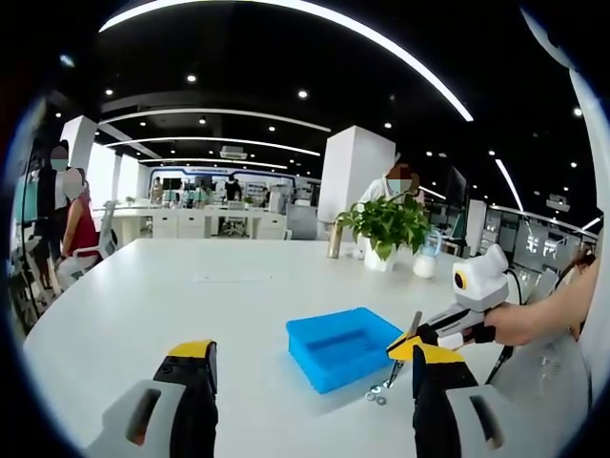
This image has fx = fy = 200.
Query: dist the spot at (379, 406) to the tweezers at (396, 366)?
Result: My estimate is 63 millimetres.
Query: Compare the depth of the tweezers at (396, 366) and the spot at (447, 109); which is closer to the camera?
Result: That's the tweezers at (396, 366).
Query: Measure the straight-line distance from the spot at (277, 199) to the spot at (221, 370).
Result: I'd say 3279 millimetres.
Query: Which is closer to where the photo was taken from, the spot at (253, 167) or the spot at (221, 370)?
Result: It's the spot at (221, 370).
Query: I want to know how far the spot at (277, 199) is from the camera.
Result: About 3311 millimetres.
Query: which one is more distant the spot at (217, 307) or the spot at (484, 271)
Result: The spot at (217, 307), I'd say.
